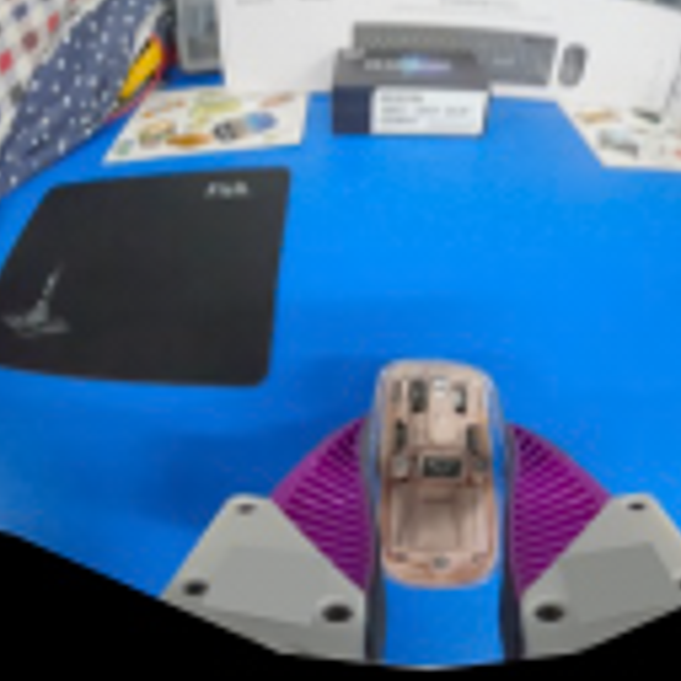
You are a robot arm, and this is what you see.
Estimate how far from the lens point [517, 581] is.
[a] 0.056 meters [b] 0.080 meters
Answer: [b]
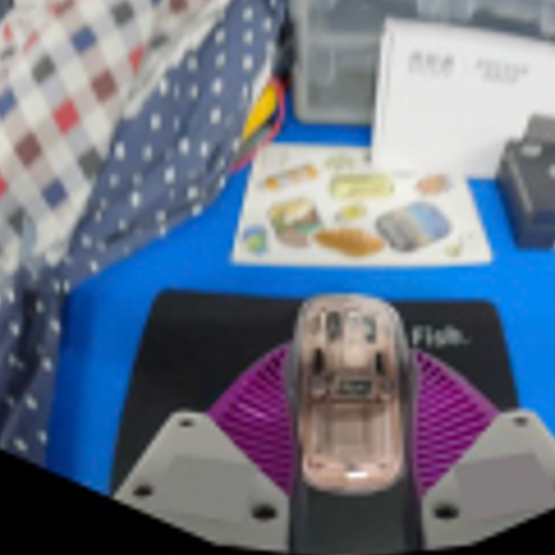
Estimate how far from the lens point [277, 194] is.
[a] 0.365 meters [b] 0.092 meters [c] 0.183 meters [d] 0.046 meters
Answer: [a]
